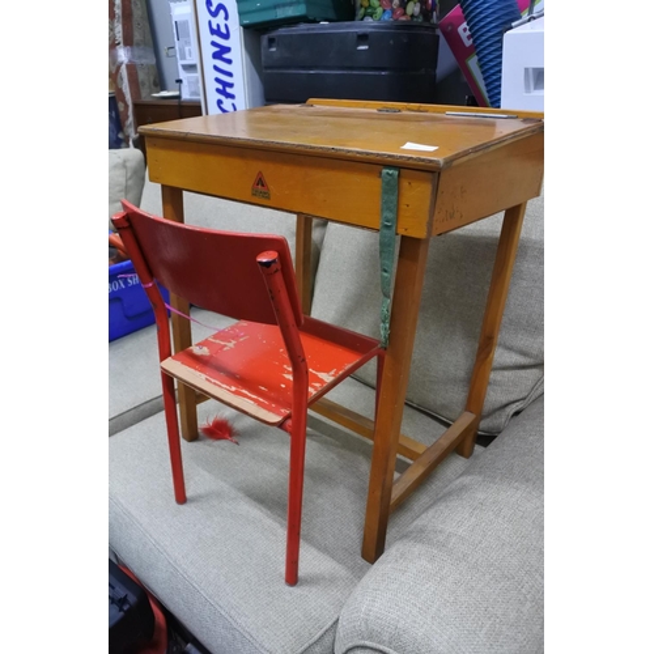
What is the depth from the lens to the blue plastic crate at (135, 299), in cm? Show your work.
Edges: (128, 260), (128, 335)
True size parallel to the image plane: about 23.8 cm
Apparent size = 335 - 260 = 75 px
Focal length: about 510 px
Distance from the camera = focal length * true size / apparent size = 510 * 23.8 / 75 = 161.8 cm
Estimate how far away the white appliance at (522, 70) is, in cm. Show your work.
Edges: (523, 23), (523, 110)
True size parallel to the image plane: about 21.1 cm
Apparent size = 110 - 23 = 87 px
Distance from the camera = focal length * true size / apparent size = 510 * 21.1 / 87 = 123.7 cm
